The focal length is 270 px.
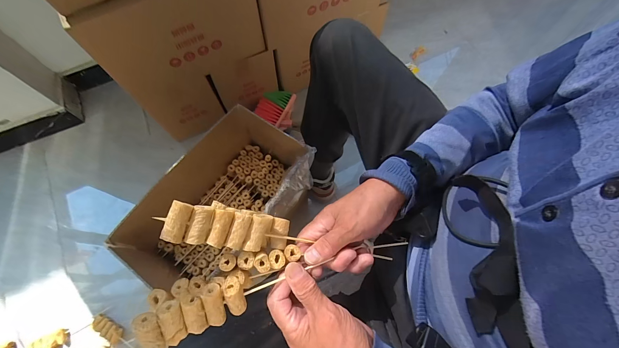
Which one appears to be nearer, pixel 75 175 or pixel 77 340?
pixel 77 340

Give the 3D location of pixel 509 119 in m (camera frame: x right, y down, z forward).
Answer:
(0.254, -0.069, 0.341)

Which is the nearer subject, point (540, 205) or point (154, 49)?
point (540, 205)

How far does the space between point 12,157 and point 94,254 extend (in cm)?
47.4

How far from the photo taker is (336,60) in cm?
44.8

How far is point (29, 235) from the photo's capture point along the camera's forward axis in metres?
0.813

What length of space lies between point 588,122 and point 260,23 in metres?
0.661

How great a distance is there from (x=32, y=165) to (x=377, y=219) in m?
1.149

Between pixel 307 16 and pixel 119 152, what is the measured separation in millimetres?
774

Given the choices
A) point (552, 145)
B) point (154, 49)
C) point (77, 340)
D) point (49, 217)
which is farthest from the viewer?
point (49, 217)

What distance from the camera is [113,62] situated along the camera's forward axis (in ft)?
1.891

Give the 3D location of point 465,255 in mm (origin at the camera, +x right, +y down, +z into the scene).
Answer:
(162, 85, 279)

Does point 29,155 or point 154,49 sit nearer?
point 154,49

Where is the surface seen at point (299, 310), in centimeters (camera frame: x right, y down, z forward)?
(-1.0, 14.2, 27.9)

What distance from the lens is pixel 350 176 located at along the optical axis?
83.5cm

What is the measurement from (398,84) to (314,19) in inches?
17.45

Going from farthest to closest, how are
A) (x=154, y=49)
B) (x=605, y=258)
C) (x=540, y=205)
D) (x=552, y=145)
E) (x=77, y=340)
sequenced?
(x=77, y=340) > (x=154, y=49) > (x=552, y=145) > (x=540, y=205) > (x=605, y=258)

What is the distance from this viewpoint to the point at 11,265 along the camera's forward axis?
783 millimetres

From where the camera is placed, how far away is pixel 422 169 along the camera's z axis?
1.043 ft

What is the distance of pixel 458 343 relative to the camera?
27.9cm

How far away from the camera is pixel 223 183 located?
70.8cm

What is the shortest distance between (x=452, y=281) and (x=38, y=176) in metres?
1.195

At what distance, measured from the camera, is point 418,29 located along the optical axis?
1167 mm
